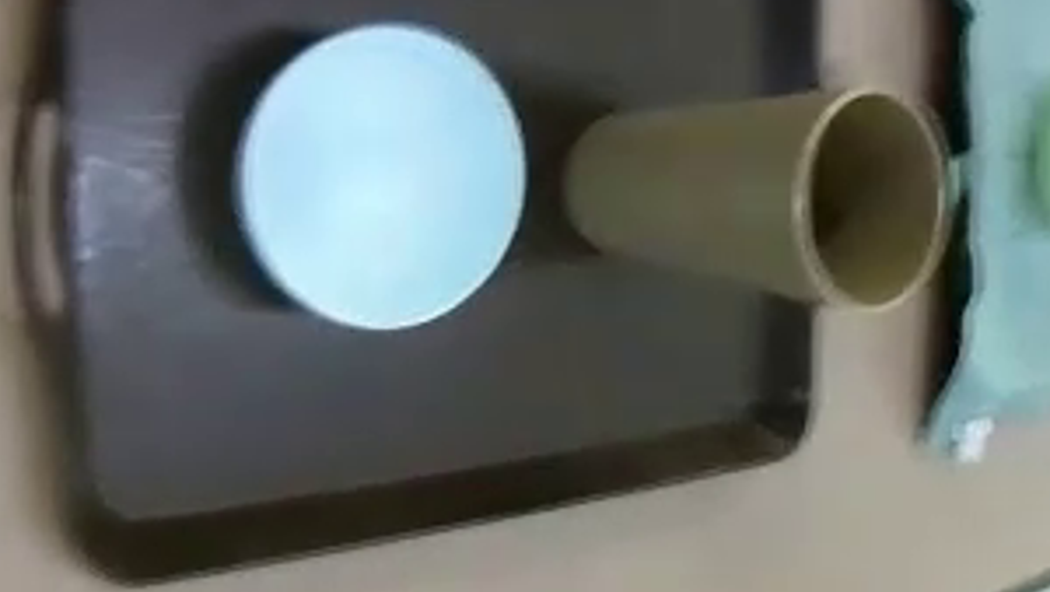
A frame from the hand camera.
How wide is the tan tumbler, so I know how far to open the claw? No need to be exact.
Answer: ~3 in
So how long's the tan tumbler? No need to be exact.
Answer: ~7 in
